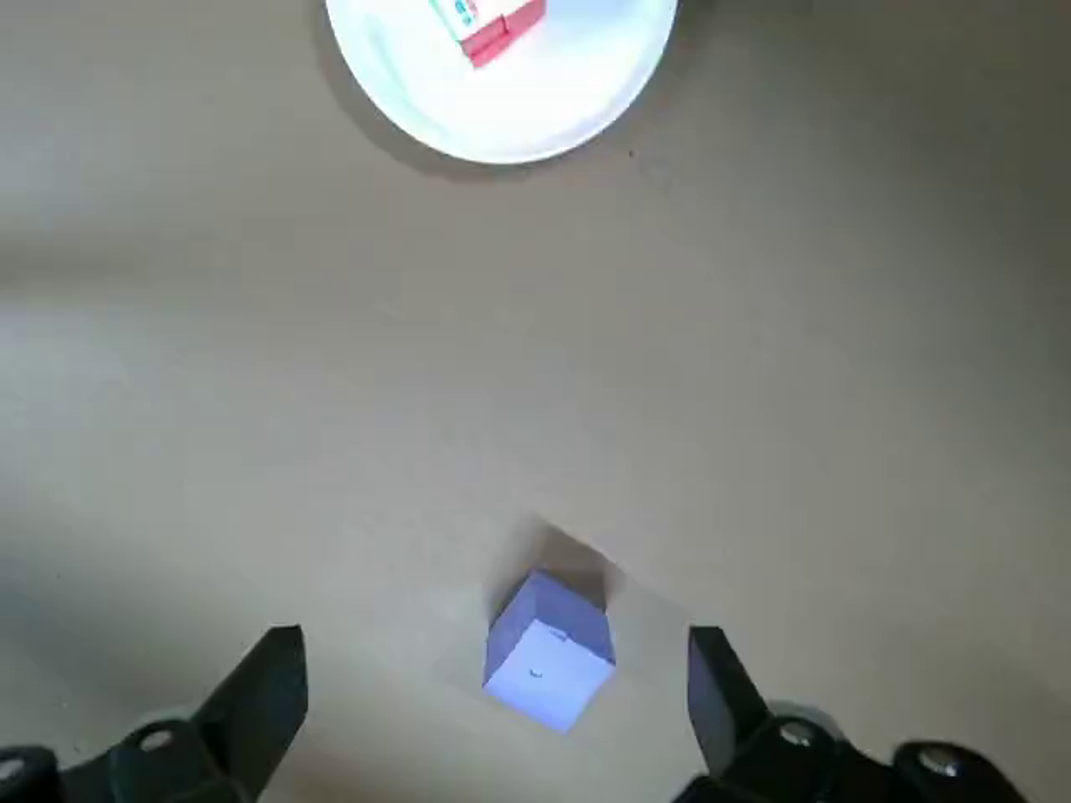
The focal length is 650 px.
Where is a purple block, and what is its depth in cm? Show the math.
Pixel: (553, 659)
Edges: (514, 707), (585, 600)
Apparent size = √((585 - 514)² + (707 - 600)²) = 128 px
Actual size ≈ 7.9 cm
Distance from the camera = focal length · actual size / apparent size = 650 · 7.9 / 128 = 40.1 cm
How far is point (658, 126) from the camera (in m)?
0.36
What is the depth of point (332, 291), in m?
0.39
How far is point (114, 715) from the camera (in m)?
0.46
